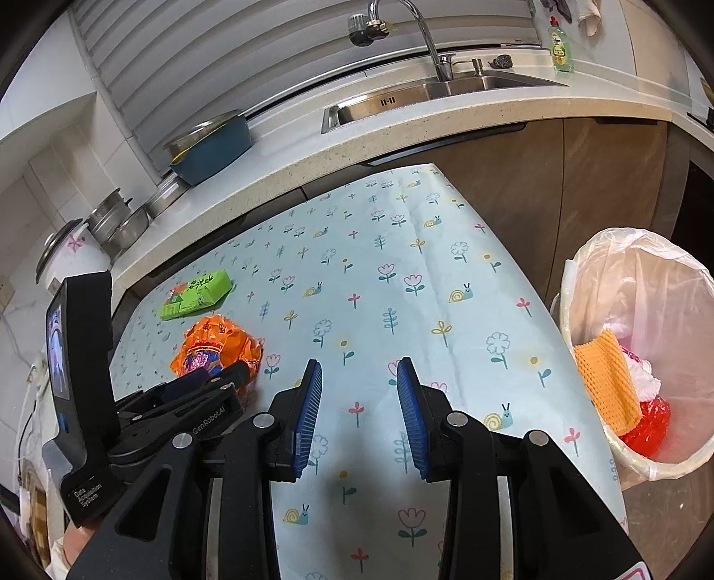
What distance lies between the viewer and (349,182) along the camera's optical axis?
41.0cm

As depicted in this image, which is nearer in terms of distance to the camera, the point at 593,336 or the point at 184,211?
the point at 593,336

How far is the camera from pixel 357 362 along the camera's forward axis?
0.641 ft

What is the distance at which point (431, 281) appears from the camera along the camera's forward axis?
0.218 meters

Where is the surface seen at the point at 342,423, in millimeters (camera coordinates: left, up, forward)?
(11, -80, 169)

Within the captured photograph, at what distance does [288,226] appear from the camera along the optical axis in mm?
380

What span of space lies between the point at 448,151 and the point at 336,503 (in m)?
0.466

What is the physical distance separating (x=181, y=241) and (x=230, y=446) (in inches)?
19.72

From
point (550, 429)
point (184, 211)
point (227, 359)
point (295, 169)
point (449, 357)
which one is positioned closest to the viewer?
point (550, 429)

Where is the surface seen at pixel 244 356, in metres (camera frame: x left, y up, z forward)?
(0.099, -0.049, 0.221)

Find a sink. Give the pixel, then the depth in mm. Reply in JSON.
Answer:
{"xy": [427, 93], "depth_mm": 666}

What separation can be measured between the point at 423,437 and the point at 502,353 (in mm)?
110

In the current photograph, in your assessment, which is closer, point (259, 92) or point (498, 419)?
point (498, 419)

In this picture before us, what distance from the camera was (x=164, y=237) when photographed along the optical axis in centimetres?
44.0

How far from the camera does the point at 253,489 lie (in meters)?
0.051

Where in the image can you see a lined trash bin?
(643, 347)

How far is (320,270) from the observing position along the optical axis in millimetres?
281

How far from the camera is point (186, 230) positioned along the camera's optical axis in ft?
1.391
